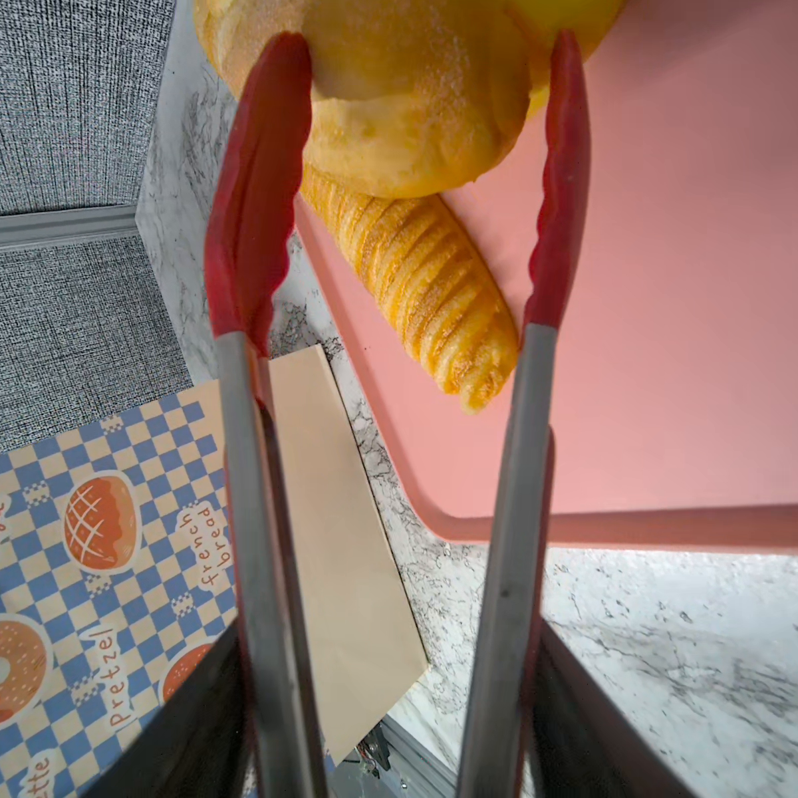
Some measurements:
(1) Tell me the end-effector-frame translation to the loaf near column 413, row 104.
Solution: 0.8 centimeters right, 9.6 centimeters up, 7.5 centimeters forward
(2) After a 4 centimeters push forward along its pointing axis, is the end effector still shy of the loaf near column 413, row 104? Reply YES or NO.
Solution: YES
